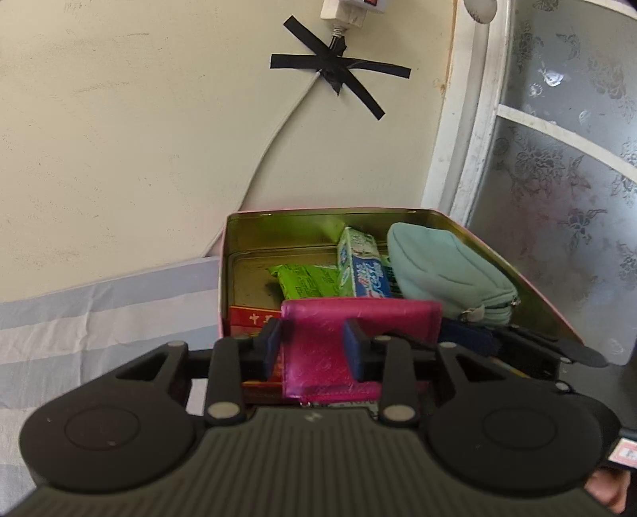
1. The blue-white carton at column 360, row 266 vs the red box at column 250, row 318: is the first one nearer the camera? Return a boolean.
false
2. Estimate the camera's range to the striped grey-and-white bedsheet at column 99, row 318. Give it in cm.
25.6
3. What depth does the camera see the open pink tin at column 278, row 222 at? Give it in cm.
36.9
4. please estimate depth for the spot at pixel column 233, row 314
Give it in cm.
24.1
5. i need the depth for the green packet at column 306, row 280
Give it in cm.
29.9
6. What is the distance between the camera and the spot at pixel column 358, row 201? Give it in cm.
47.7
7. I'd like the distance from the camera to the spot at pixel column 405, row 79. Give it in cm.
39.2
8. From this vantage point, how far off is the spot at pixel column 85, row 102? Give it in cm.
20.9
